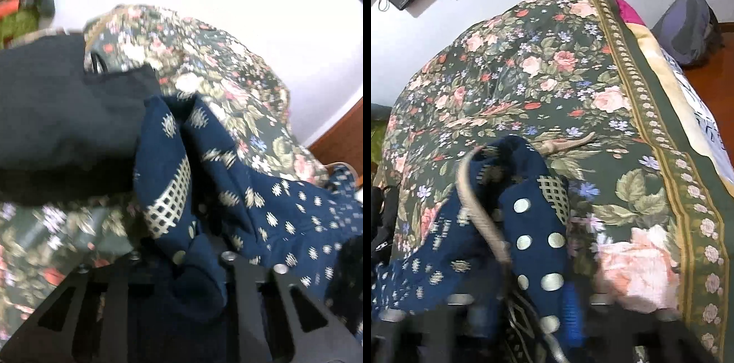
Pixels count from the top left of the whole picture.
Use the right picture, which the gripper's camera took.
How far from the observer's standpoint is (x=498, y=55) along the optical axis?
1.378 ft

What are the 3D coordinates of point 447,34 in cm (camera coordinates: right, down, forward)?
(-57.7, -89.0, 100.0)

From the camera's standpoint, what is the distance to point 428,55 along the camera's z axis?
1.088m

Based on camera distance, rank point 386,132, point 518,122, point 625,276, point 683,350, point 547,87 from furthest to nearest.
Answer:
point 386,132, point 547,87, point 518,122, point 625,276, point 683,350

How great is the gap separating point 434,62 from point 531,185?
625mm

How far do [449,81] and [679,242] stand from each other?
1.962ft

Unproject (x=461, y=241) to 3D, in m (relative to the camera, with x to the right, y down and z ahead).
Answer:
(-0.052, 0.034, 0.117)

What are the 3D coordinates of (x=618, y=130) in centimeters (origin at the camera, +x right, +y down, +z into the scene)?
(8.2, -6.4, 26.5)

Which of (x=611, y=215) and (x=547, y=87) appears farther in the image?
(x=547, y=87)

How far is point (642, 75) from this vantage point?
12.52 inches

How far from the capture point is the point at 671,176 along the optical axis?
158mm

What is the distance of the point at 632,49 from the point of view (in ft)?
1.188

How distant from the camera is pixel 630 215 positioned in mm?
135

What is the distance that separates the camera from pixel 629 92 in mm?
304

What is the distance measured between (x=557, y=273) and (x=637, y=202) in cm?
7.8

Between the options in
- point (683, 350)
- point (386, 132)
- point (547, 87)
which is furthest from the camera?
point (386, 132)

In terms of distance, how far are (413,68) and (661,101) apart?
1.513m

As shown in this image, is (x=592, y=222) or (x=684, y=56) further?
(x=684, y=56)

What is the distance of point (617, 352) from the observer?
0.051 meters

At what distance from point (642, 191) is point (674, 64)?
0.409 metres

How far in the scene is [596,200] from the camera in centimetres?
14.8

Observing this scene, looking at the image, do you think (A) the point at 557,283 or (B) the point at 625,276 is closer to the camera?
(A) the point at 557,283

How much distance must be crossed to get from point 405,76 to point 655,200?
165.8 cm
